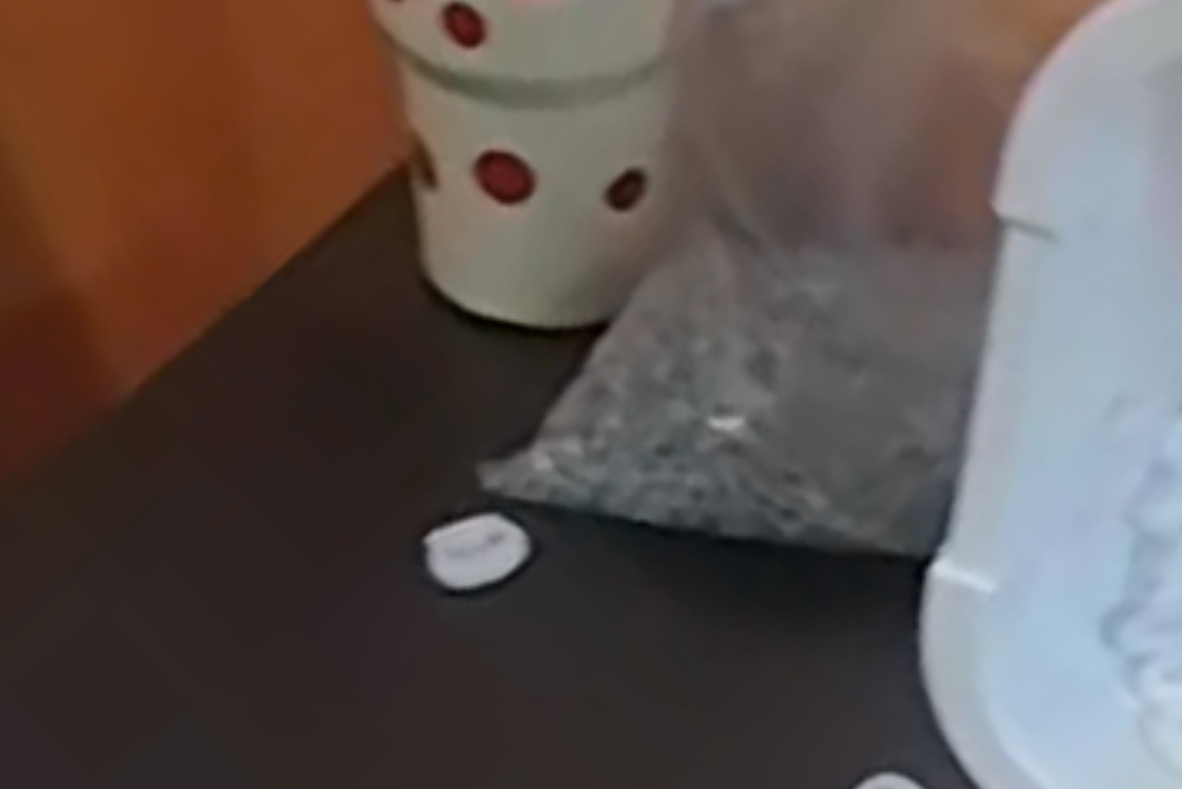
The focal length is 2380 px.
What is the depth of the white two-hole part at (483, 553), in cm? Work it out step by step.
Edge pixels: (421, 553), (532, 553)
Real size ~ 2.6 cm
Size in the image = 532 - 421 = 111 px
Depth = focal length * real size / size in the image = 2380 * 2.6 / 111 = 55.7 cm
